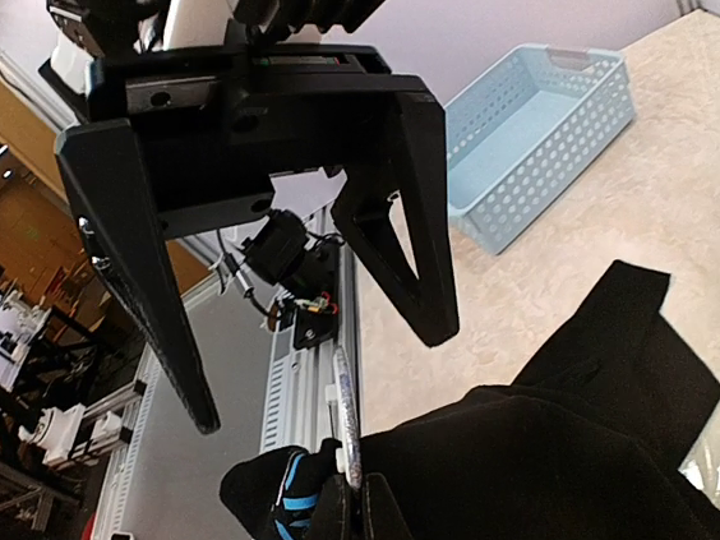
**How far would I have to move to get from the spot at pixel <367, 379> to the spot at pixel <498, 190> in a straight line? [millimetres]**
244 millimetres.

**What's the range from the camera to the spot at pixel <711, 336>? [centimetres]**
26.3 centimetres.

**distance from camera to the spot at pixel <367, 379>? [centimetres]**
46.9 centimetres.

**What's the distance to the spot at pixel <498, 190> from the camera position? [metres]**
0.412 metres.

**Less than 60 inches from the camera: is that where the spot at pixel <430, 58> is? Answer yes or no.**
Yes.

